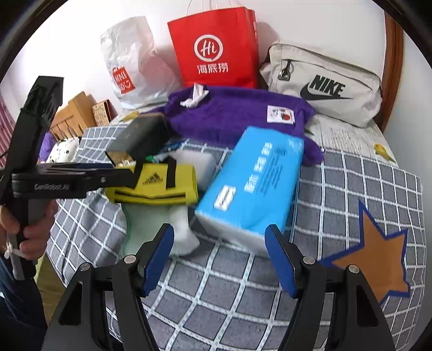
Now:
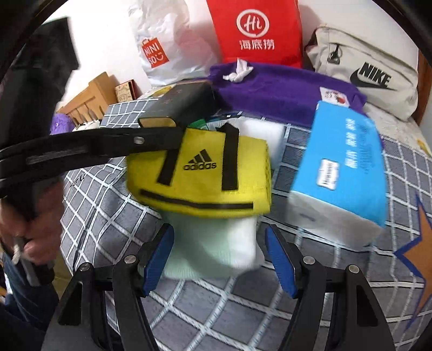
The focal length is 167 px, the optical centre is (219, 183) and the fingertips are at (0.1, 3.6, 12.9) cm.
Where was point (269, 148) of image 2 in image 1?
[196, 174]
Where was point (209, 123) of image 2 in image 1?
[157, 156]
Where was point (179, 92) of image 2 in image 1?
[136, 127]
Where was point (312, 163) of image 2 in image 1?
[217, 188]
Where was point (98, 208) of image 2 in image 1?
[79, 223]
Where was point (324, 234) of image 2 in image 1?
[236, 244]
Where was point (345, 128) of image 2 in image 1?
[260, 153]
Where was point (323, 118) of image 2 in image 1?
[243, 145]
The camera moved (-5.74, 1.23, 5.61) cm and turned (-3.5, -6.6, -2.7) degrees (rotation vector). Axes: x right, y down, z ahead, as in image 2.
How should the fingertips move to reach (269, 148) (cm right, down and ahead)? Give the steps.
In image 1: (196, 174)
Lens distortion: small
Without the rotation = (196, 174) rotated by (3.5, 6.6, 2.7) degrees = (216, 163)
Disparity in x = 216 − 269 = -53 px
Pixels from centre = 216 − 219 = -3 px
Depth = (focal length × move right − pixels from centre × move ahead) ÷ disparity = (167 × (-5.74) − (-3) × 5.61) ÷ (-53) = (-958.58 − (-16.83)) ÷ (-53) = -941.75 ÷ (-53) = 17.8 cm
Right of the camera ≈ 5.6 cm
Down from the camera ≈ -3.9 cm
Offset = (right, down, depth) − fingertips = (5.6, -3.9, 17.8) − (0.1, 3.6, 12.9) = (5.5, -7.5, 4.9) cm
Between the fingers? no
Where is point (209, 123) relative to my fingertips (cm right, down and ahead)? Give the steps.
In image 1: (157, 156)
Lens distortion: too large to triangulate
Estimated depth ≈ 19.7 cm
Right of the camera ≈ -1.2 cm
Down from the camera ≈ -7.4 cm
Offset = (right, down, depth) − fingertips = (-1.2, -7.4, 19.7) − (0.1, 3.6, 12.9) = (-1.3, -11.0, 6.8) cm
Between the fingers? no
